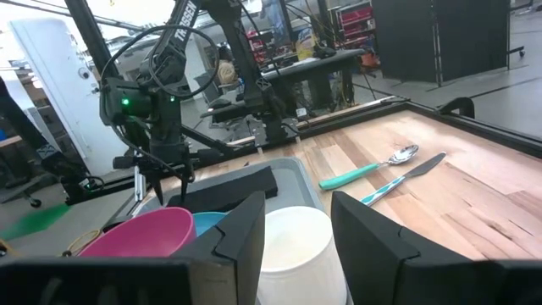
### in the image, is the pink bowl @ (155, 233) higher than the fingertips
No.

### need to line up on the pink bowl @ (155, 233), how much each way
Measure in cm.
Move the gripper 16.2 cm to the left and 16.7 cm down.

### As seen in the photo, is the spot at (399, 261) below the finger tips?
Yes.

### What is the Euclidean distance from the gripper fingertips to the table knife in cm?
43.0 cm, roughly.

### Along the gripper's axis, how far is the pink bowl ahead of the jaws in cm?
Roughly 20.1 cm ahead of the tips.

